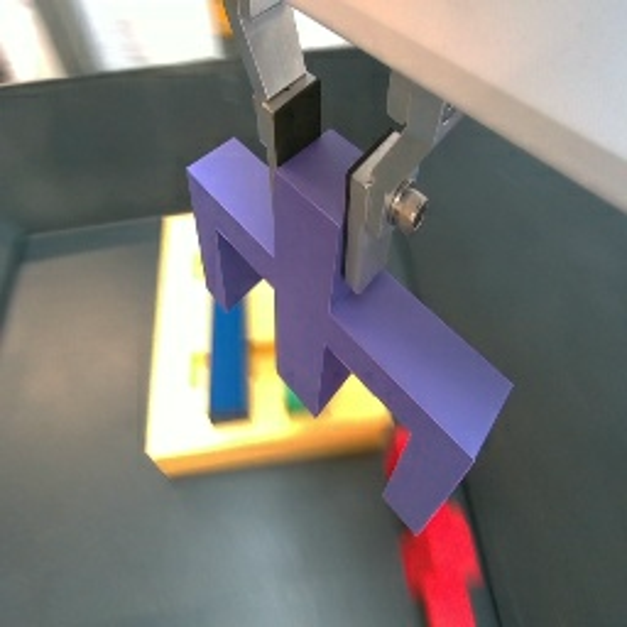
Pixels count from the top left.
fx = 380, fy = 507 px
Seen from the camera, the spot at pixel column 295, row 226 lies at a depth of 5 inches.
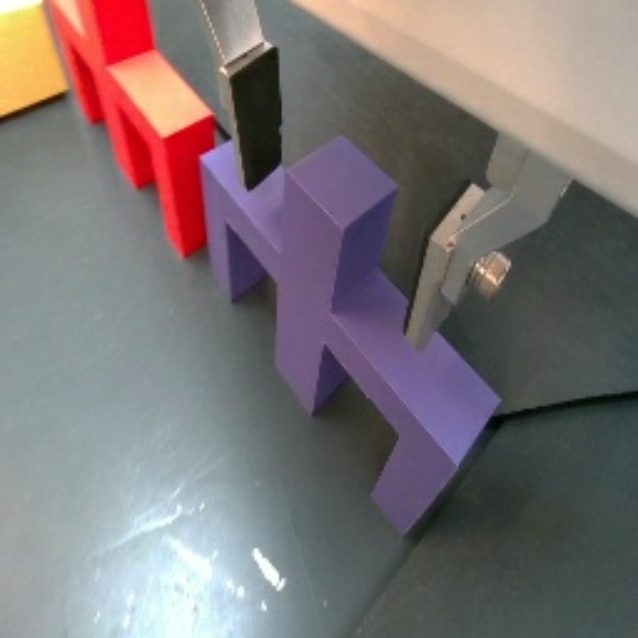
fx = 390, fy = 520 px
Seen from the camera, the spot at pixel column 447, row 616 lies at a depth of 6 inches.
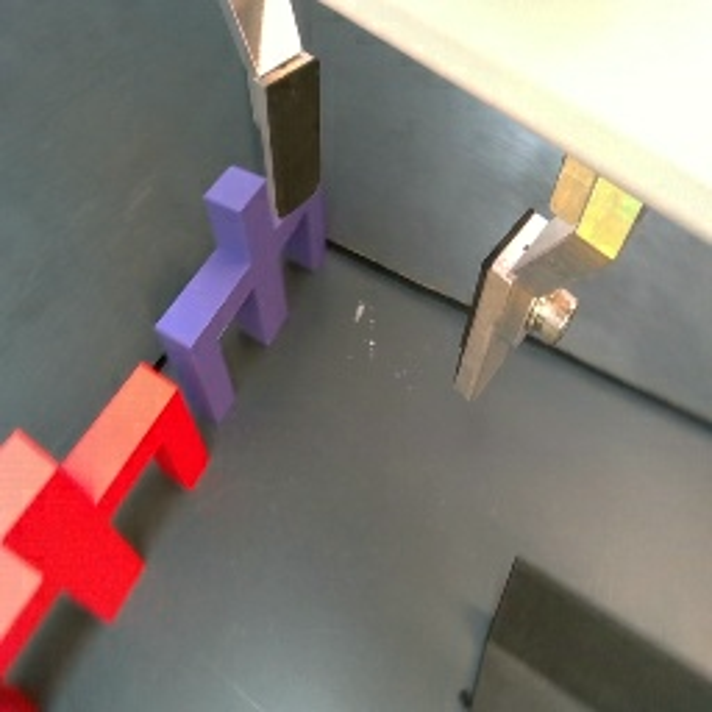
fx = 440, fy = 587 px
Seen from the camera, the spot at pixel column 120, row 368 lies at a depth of 13 inches.
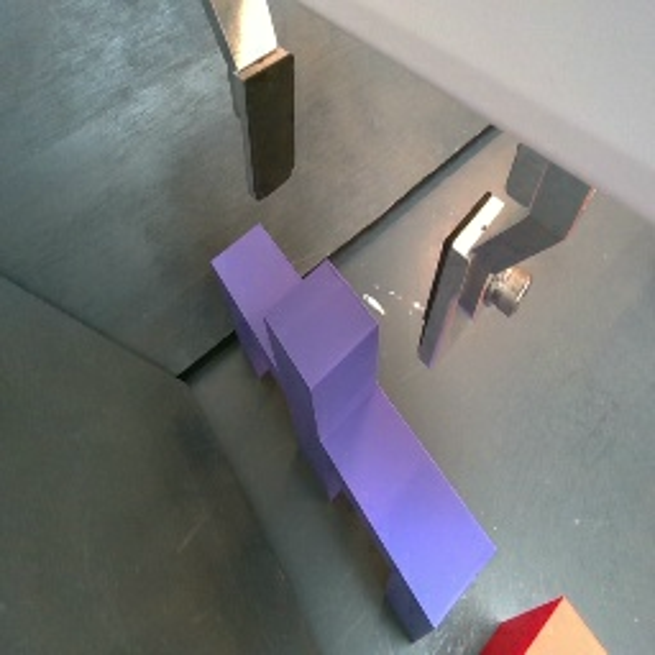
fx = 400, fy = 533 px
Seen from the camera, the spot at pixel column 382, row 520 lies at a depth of 6 inches.
